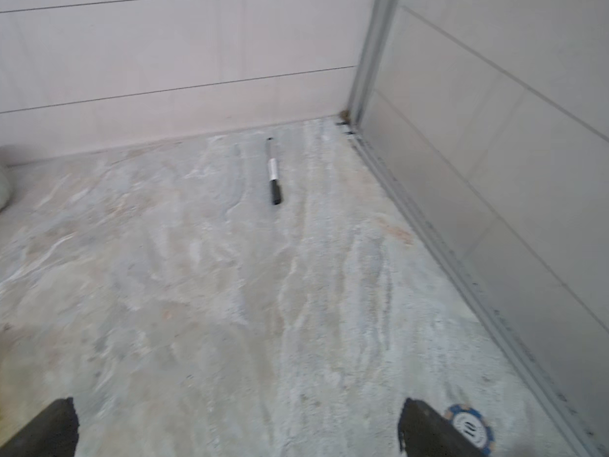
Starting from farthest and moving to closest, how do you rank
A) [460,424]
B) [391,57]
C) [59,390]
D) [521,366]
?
[391,57], [521,366], [460,424], [59,390]

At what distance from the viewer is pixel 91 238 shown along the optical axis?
0.39 m

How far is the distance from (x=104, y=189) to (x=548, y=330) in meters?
0.57

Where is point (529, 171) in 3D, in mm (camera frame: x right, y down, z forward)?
(231, -57, 403)

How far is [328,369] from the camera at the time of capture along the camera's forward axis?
343mm

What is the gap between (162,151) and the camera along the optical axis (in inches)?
20.06

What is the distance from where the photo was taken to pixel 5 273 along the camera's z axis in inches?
13.30

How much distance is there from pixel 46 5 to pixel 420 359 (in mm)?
589

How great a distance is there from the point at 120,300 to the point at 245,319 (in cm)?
14.4

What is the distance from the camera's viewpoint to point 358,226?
46.8cm

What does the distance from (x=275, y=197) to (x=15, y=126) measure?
0.41 metres

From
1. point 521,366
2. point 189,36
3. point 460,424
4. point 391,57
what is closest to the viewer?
point 460,424

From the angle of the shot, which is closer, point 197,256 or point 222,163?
point 197,256

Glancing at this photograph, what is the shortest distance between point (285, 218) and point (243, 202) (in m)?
0.06

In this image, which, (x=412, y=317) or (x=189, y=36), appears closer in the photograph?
(x=412, y=317)

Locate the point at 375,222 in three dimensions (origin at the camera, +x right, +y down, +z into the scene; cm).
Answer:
(9.0, -0.8, 47.6)

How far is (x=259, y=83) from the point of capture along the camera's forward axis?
1.817 feet

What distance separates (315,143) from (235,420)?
0.41 m

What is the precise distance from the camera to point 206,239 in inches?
16.29

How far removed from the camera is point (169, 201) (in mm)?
445

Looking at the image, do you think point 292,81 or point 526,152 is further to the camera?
point 292,81

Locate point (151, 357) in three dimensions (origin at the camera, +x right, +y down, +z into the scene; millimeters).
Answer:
(-157, 123, 315)

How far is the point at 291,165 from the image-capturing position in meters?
0.53
